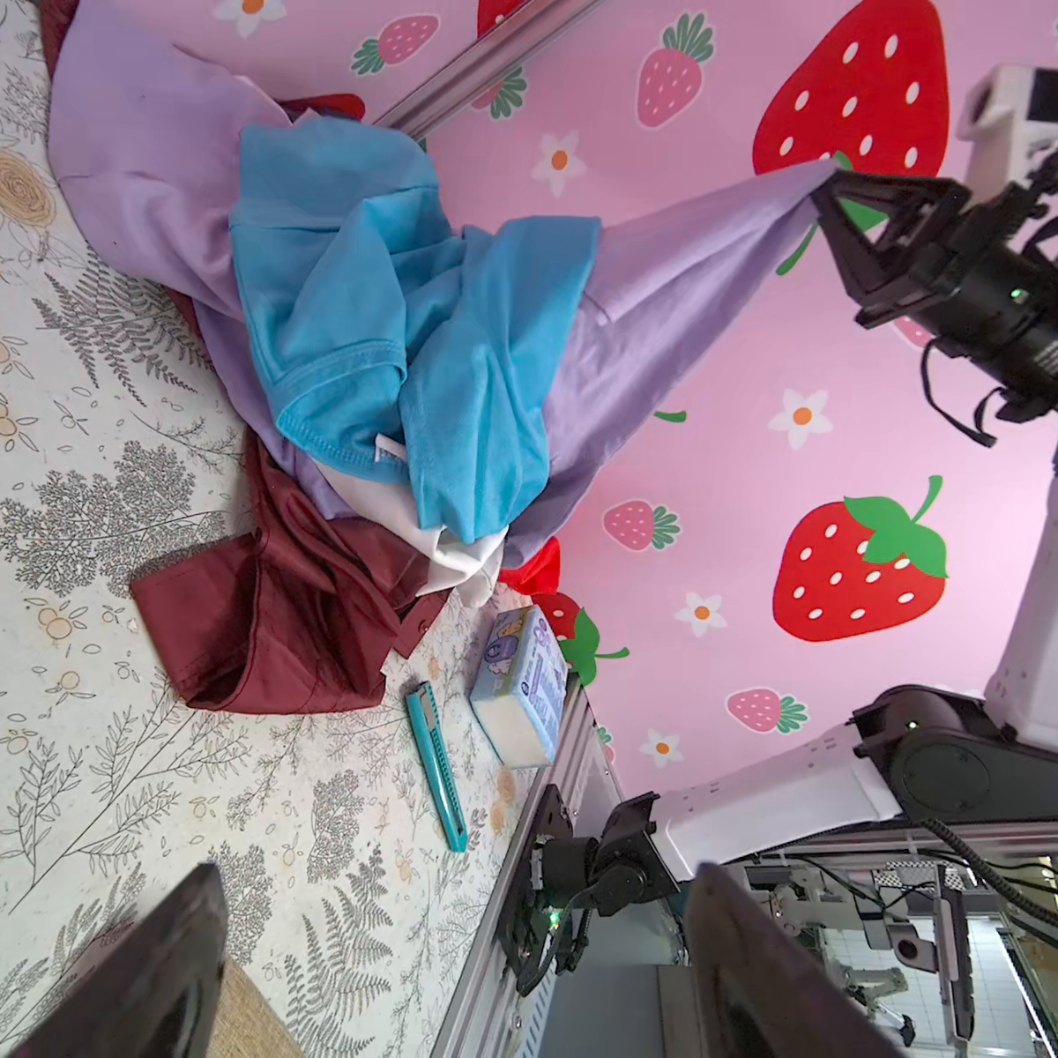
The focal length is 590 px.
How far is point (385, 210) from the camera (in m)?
0.36
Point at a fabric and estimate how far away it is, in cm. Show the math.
Position in the image: (411, 324)
Edges: (357, 476), (426, 158)
Size in the image = √((426 - 357)² + (476 - 158)²) = 325 px
Physical size ≈ 20.6 cm
Distance = focal length · physical size / size in the image = 590 · 20.6 / 325 = 37.4 cm
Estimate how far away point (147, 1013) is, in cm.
6.9
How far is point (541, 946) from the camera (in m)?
0.57
